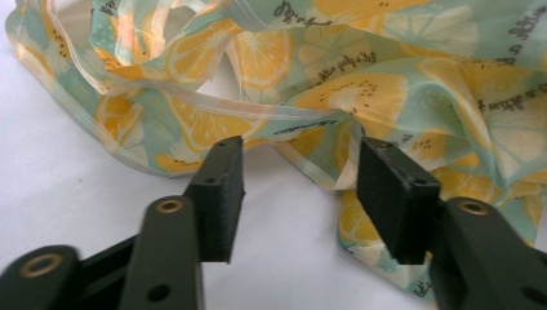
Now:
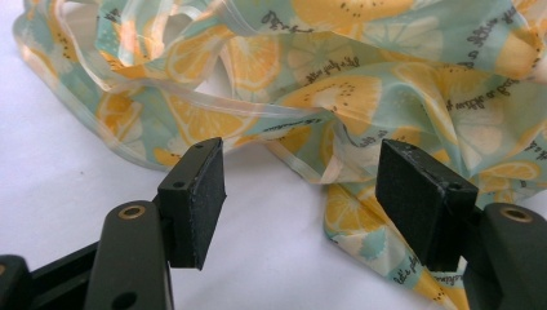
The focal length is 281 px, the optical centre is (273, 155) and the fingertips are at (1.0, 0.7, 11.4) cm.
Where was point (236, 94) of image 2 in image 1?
[244, 94]
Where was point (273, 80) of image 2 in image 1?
[283, 78]
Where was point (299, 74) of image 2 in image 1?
[312, 71]
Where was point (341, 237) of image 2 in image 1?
[357, 247]
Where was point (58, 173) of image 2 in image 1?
[56, 181]
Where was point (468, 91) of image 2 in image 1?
[504, 89]
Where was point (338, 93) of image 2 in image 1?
[358, 93]
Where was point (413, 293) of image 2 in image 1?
[434, 306]
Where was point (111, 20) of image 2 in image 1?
[107, 13]
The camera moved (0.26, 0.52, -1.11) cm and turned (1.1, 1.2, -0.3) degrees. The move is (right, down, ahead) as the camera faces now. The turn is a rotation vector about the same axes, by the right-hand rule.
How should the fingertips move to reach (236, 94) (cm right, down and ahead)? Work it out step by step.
In image 1: (244, 94)
Lens distortion: small
Corrected for the turn = (244, 94) rotated by (-1.1, -1.2, 0.3) degrees = (238, 99)
Parallax in y = 99 - 94 = 5 px, too small to triangulate
Estimated depth ≈ 16.3 cm
Right of the camera = (x - centre x) × depth / focal length = (236 - 273) × 16.3 / 281 = -2.1 cm
Down from the camera = (y - centre y) × depth / focal length = (94 - 155) × 16.3 / 281 = -3.5 cm
Offset = (right, down, depth) - fingertips = (-2.1, -3.5, 16.3) - (1.0, 0.7, 11.4) = (-3.1, -4.2, 4.9) cm
Is that point where the fingertips would close? no
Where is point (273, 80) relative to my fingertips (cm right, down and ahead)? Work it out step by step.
In image 1: (283, 78)
Lens distortion: small
Corrected for the turn = (283, 78) rotated by (-1.1, -1.2, 0.3) degrees = (277, 84)
Parallax in x = 277 - 273 = 4 px, too small to triangulate
Estimated depth ≈ 17.4 cm
Right of the camera = (x - centre x) × depth / focal length = (273 - 273) × 17.4 / 281 = 0.0 cm
Down from the camera = (y - centre y) × depth / focal length = (80 - 155) × 17.4 / 281 = -4.6 cm
Offset = (right, down, depth) - fingertips = (0.0, -4.6, 17.4) - (1.0, 0.7, 11.4) = (-1.0, -5.3, 6.0) cm
Is that point where the fingertips would close? no
